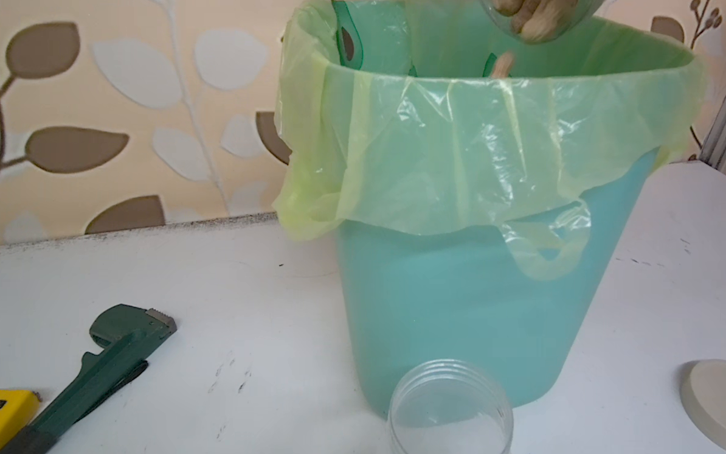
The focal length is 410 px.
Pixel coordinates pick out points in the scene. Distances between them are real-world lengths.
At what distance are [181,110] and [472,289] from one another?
0.45 meters

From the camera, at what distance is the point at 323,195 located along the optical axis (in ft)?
0.69

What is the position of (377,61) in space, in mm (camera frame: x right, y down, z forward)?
(15, -124, 338)

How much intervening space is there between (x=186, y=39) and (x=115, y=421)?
374 mm

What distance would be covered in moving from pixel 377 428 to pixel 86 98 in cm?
47.3

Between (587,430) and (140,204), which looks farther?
(140,204)

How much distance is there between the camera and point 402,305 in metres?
0.23

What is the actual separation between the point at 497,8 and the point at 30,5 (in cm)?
47.1

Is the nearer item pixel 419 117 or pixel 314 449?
pixel 419 117

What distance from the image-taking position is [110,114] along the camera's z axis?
0.53 m

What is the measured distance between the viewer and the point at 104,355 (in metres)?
0.38

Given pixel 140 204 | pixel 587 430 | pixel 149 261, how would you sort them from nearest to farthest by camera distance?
pixel 587 430
pixel 149 261
pixel 140 204

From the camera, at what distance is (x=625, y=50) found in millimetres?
243

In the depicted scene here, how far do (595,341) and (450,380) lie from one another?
0.25 metres

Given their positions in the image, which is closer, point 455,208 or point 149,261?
point 455,208

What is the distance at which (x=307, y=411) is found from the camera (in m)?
0.34

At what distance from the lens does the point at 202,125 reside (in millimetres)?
552

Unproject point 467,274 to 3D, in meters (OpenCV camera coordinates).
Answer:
(0.059, 0.025, 0.216)

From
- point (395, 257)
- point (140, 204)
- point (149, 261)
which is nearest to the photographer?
point (395, 257)

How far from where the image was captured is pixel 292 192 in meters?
0.26

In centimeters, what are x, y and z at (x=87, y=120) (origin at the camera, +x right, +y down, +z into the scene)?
(-31.0, -11.2, 53.5)

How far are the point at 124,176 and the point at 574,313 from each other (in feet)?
1.80

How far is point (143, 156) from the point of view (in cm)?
56.1
